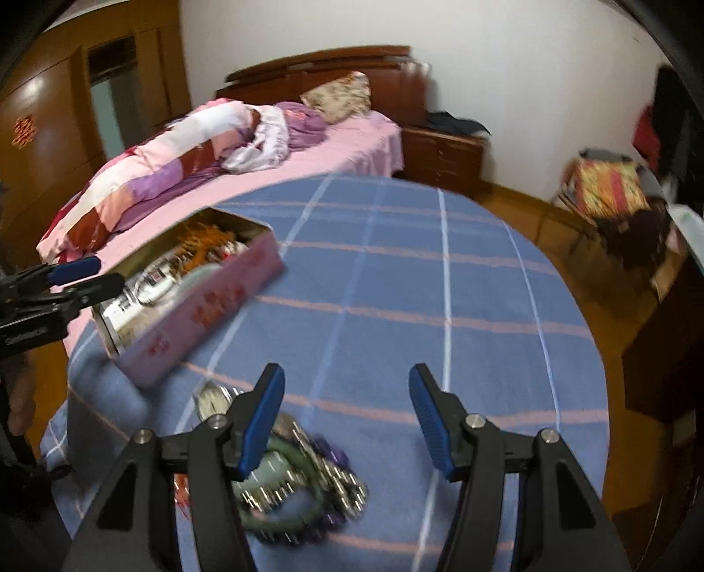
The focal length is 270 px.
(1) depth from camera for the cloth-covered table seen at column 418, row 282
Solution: 10.0 in
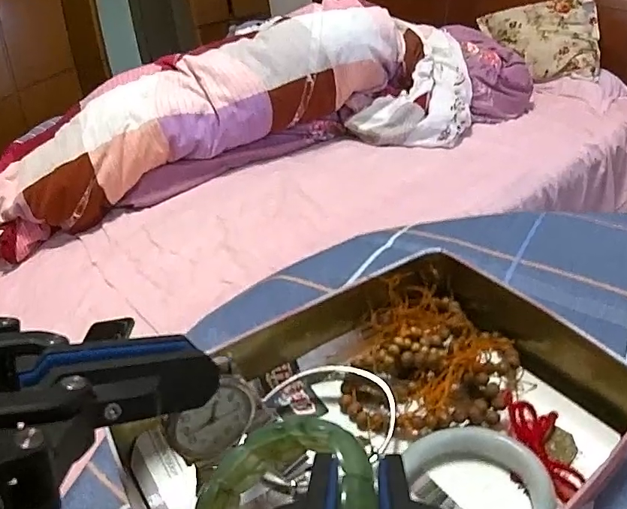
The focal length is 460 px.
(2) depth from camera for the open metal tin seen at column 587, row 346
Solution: 7.0 in
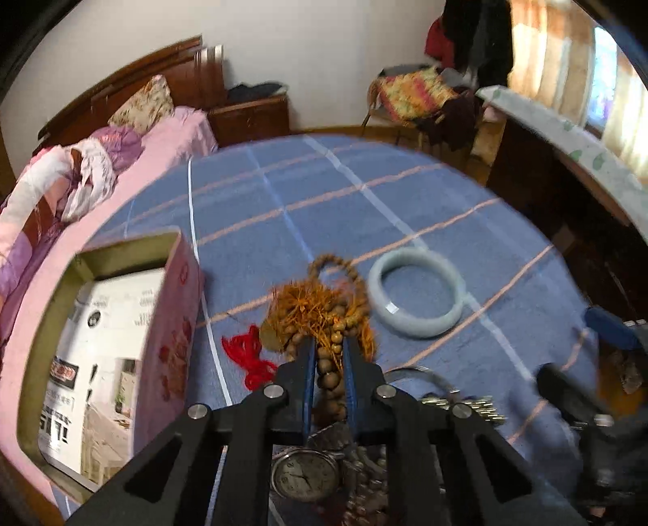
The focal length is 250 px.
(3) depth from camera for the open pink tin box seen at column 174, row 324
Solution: 5.1 in
